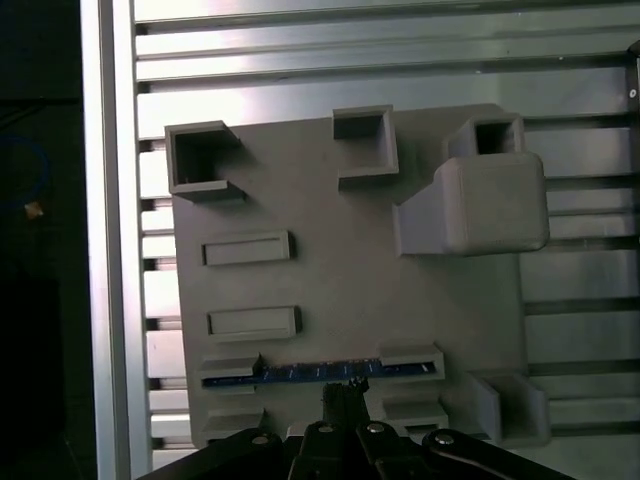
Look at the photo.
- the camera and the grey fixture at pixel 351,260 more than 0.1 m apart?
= Yes.
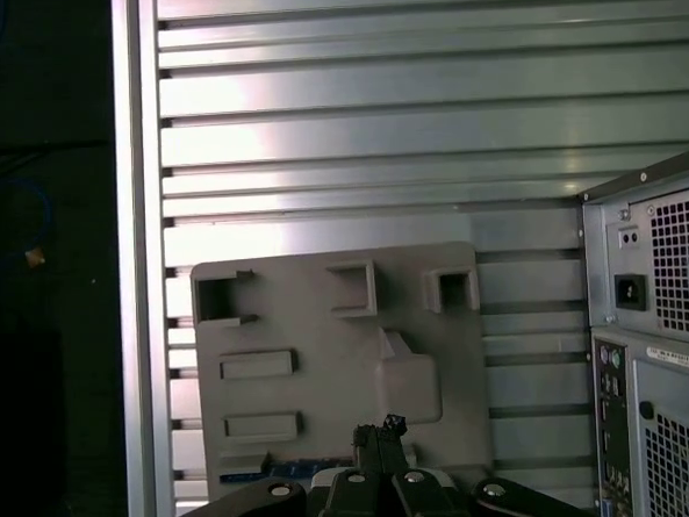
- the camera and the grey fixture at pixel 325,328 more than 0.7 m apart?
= No.
